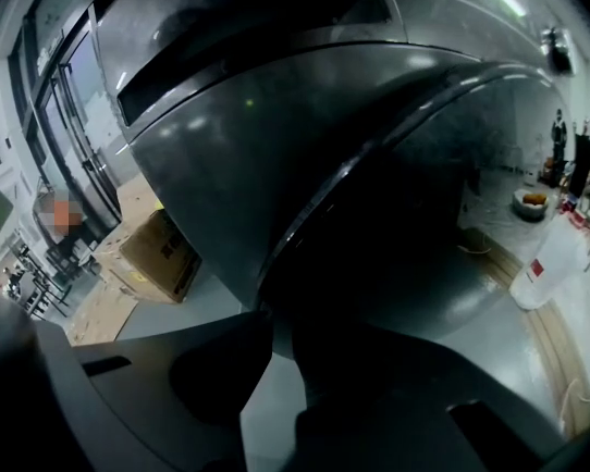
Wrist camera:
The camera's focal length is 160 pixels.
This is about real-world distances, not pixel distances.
Prompt: How far would I have to move to get from the spot at pixel [218, 296] to the spot at pixel [147, 257] in a straight line? Tell me briefly.
Response: Estimated: 0.412 meters.

Prompt: How far would I have to move to get from the spot at pixel [204, 315] to the spot at pixel [173, 280] in a straight line? Tell me briefly.
Response: Estimated: 0.276 meters.

Prompt: How far would I have to move to get from the spot at pixel [167, 253] to the spot at pixel [230, 303] in a straight line? Tell me briefly.
Response: Estimated: 0.447 meters.

